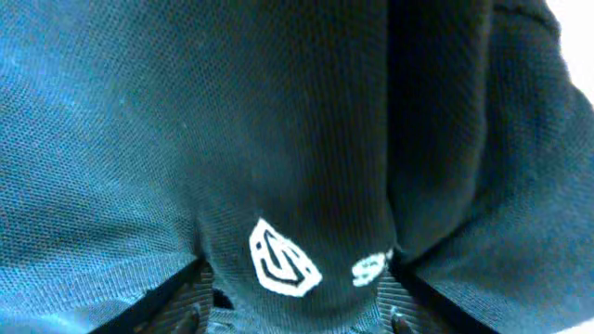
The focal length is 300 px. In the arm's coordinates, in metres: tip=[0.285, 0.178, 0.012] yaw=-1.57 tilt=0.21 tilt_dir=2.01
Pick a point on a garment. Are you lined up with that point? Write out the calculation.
Garment: at (213, 96)
Going straight down, the gripper lands at: (293, 276)
Error right in the picture ≈ -0.018 m
Error up in the picture ≈ 0.057 m
Picture right, in the arm's axes = (cos(yaw), sin(yaw)) = (cos(-1.57), sin(-1.57)) = (0.001, -1.000)
Picture up, in the arm's axes = (-sin(yaw), cos(yaw)) = (1.000, 0.001)
Move = error right · picture right + error up · picture up = -0.018 · (0.001, -1.000) + 0.057 · (1.000, 0.001) = (0.057, 0.018) m
New position = tip + move = (0.285, 0.178) + (0.057, 0.018) = (0.342, 0.196) m
Length of the move = √(0.057² + 0.018²) = 0.060 m
Lined up (within 0.02 m)? 0.060 ≥ 0.02, so no
